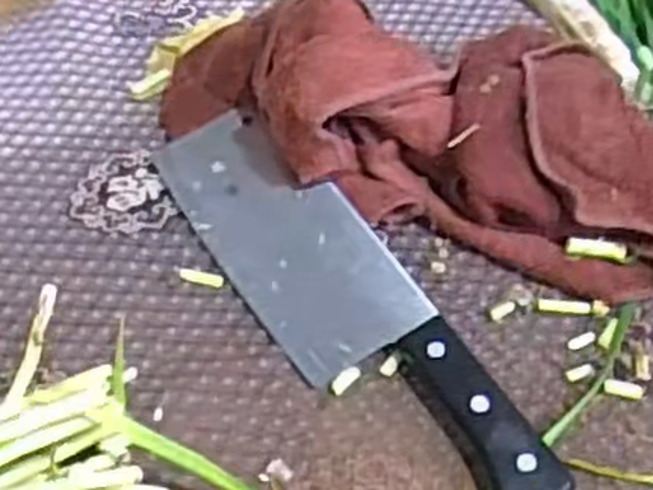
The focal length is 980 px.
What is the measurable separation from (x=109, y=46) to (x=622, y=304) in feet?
1.087

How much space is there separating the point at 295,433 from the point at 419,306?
0.079 metres

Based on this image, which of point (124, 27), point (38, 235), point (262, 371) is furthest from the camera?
point (124, 27)

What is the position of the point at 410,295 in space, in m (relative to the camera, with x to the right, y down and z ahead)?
(0.038, 0.023, 0.444)

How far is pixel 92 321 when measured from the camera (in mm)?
459

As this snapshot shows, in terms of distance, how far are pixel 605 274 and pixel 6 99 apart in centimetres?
34.1

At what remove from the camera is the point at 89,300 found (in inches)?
18.38

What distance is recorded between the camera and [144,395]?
429mm

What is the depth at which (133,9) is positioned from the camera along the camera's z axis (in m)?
0.606

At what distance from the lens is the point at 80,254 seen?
0.484 meters

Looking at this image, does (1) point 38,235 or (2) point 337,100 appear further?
(1) point 38,235

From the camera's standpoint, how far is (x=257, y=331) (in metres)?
0.449

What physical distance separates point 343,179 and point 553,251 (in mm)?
108

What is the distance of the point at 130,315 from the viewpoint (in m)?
0.459

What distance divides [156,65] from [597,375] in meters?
0.307

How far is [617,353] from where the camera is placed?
437mm

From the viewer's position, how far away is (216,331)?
45.1 cm

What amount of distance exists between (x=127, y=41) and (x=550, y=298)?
29.7 cm

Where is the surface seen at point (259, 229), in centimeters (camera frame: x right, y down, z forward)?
(-3.3, -0.8, 47.7)

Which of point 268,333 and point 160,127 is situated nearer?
point 268,333

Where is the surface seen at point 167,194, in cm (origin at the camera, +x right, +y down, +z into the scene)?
(-8.2, -2.6, 50.5)

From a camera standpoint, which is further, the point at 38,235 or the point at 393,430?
the point at 38,235

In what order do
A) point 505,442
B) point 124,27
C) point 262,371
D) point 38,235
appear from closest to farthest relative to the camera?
point 505,442 → point 262,371 → point 38,235 → point 124,27
